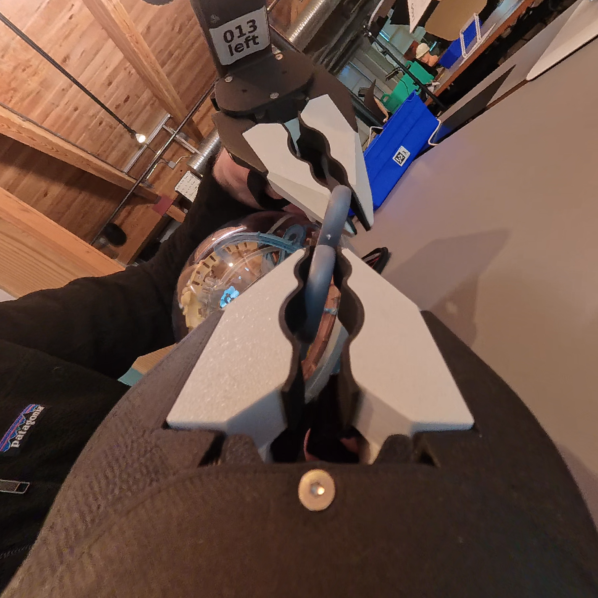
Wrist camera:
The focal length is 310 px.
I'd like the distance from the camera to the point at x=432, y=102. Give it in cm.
222.0
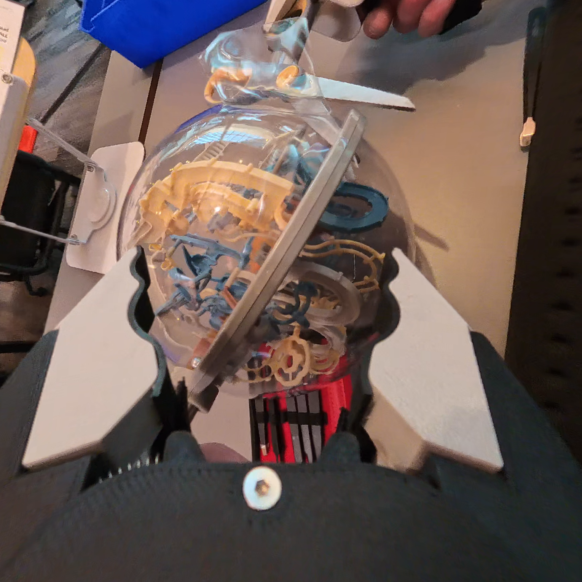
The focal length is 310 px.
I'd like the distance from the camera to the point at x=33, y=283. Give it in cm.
214.3
